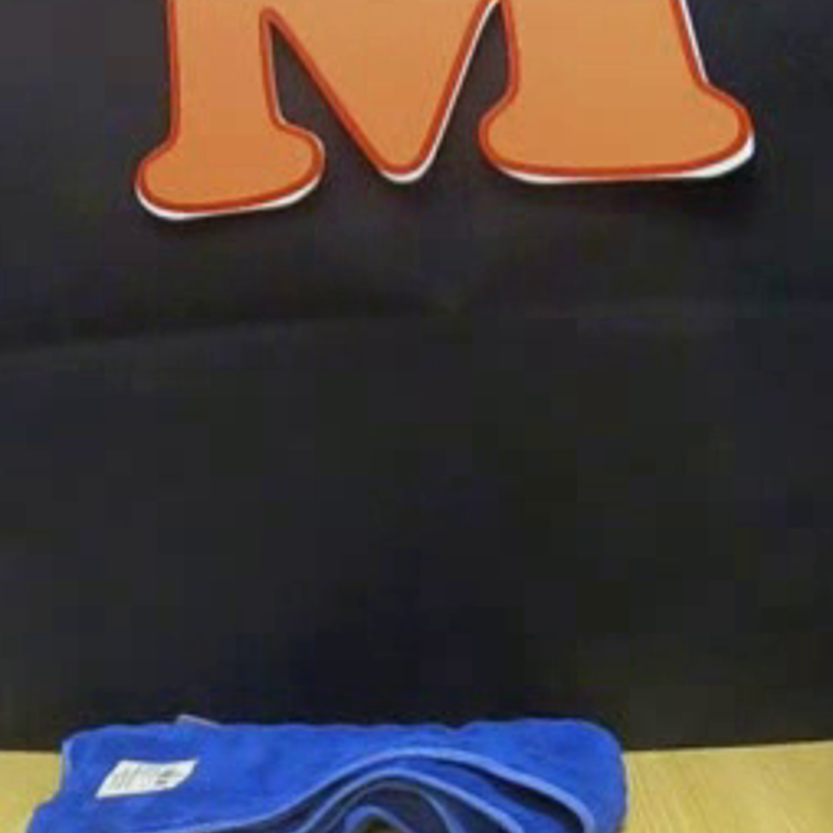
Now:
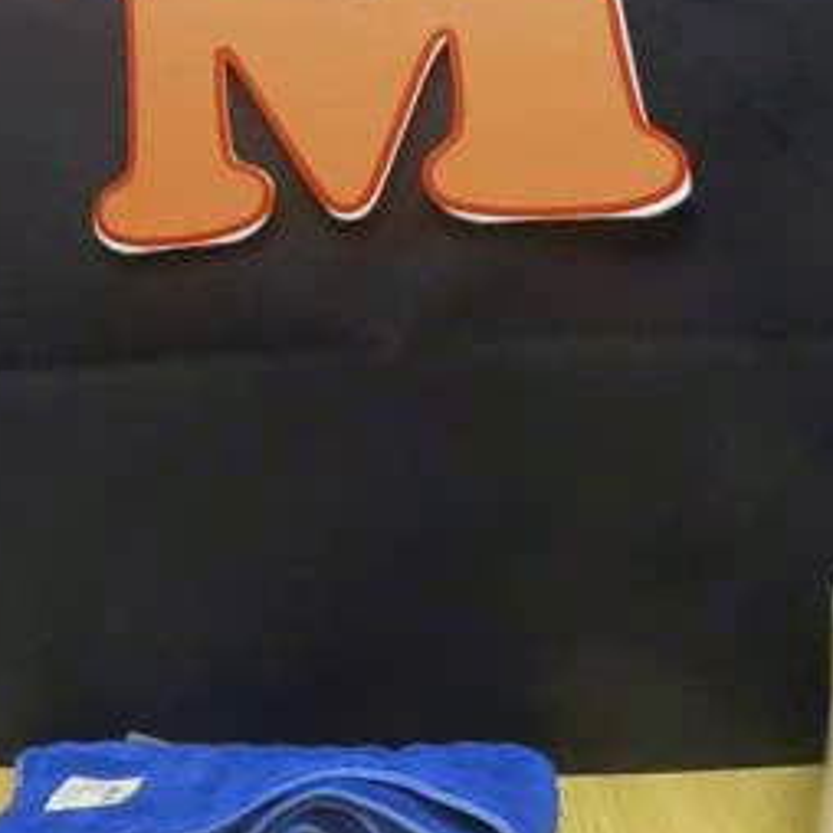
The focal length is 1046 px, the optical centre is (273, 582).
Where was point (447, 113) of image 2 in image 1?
[502, 72]
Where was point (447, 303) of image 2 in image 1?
[504, 267]
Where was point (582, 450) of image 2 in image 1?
[646, 418]
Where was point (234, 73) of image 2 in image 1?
[279, 35]
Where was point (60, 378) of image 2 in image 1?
[104, 350]
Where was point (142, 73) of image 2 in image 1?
[183, 37]
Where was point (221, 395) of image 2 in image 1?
[273, 364]
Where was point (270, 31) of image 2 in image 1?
out of view
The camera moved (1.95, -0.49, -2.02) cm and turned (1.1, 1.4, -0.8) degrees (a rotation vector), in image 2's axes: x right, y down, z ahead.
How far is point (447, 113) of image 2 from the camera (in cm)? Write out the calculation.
In image 1: (502, 72)
Lens distortion: too large to triangulate
Depth ~ 55.6 cm
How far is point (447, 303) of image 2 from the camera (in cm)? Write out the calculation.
In image 1: (504, 267)
Lens distortion: too large to triangulate
Depth ~ 58.7 cm
